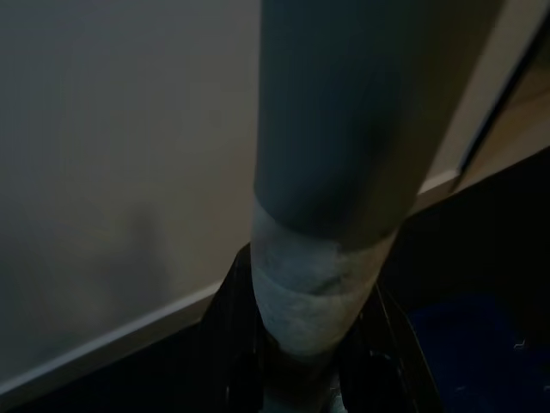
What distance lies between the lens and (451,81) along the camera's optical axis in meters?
0.05

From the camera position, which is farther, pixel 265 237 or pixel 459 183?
pixel 459 183

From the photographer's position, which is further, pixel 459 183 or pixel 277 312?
pixel 459 183

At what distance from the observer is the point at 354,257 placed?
0.06m

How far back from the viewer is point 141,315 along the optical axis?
2.072ft

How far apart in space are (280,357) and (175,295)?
1.971ft

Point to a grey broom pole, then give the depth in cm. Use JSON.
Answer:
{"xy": [343, 155], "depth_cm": 4.9}

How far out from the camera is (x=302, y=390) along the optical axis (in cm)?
7.4

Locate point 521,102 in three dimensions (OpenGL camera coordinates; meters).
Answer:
(0.536, 0.226, -0.765)

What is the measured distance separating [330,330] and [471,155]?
86.4 centimetres

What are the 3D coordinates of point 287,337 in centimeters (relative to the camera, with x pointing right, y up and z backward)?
(0.2, -2.4, -6.5)

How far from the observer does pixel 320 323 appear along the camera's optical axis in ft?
0.20

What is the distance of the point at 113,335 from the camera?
64.7 centimetres

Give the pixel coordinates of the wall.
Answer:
(102, 173)

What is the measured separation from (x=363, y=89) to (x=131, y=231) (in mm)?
468

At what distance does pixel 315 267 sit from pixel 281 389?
0.04m

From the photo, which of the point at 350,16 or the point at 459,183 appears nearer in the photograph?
the point at 350,16

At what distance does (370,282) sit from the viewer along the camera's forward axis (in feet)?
0.20

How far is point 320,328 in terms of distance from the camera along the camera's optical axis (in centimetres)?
6.3
